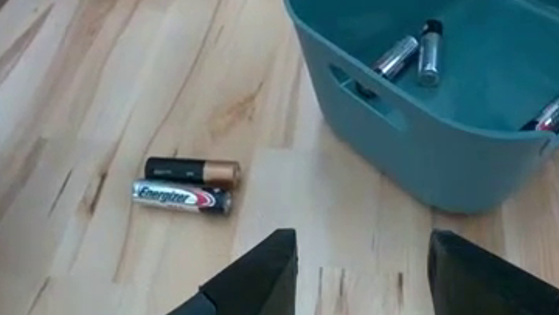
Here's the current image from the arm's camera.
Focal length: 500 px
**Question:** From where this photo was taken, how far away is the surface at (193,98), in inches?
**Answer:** 12.3 inches

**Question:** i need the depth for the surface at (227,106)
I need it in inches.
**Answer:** 12.1 inches

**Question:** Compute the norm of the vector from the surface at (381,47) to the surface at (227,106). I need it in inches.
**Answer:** 4.0 inches

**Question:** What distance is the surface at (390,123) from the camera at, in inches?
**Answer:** 8.4 inches

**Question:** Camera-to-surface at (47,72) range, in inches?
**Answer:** 13.5 inches

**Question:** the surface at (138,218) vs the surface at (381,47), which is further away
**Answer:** the surface at (381,47)

